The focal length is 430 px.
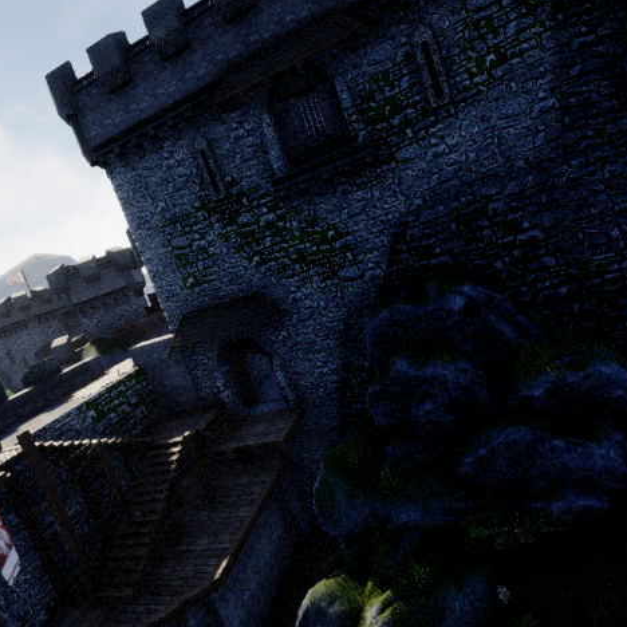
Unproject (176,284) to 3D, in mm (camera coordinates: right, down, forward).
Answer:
(-6532, -1395, 19893)

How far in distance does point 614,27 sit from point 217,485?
22.5 meters

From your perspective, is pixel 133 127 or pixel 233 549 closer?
pixel 233 549

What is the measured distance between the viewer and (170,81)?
1676 centimetres

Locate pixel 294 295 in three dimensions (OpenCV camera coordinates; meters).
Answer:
(-0.89, -0.82, 18.43)

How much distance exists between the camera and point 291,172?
1635 centimetres

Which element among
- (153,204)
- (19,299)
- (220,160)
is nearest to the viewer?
(220,160)

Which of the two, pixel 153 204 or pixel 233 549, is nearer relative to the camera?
pixel 233 549

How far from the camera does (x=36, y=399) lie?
64.6 feet

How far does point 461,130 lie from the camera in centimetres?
1495

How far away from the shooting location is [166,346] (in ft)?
68.6

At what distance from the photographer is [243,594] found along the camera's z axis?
16.4 m

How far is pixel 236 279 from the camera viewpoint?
1896 cm

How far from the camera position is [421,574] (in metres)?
12.3

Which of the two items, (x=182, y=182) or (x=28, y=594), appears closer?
(x=28, y=594)

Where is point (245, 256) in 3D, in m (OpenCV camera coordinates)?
(-3.01, -2.52, 18.52)

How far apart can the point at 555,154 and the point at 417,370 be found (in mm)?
8544

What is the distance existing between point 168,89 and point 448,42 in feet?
35.4

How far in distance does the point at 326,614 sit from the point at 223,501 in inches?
272

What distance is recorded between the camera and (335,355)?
18708 millimetres

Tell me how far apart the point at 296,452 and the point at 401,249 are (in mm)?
10686

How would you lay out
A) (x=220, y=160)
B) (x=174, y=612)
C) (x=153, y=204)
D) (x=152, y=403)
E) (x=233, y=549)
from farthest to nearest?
(x=152, y=403), (x=153, y=204), (x=220, y=160), (x=233, y=549), (x=174, y=612)

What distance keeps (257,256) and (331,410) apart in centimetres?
758
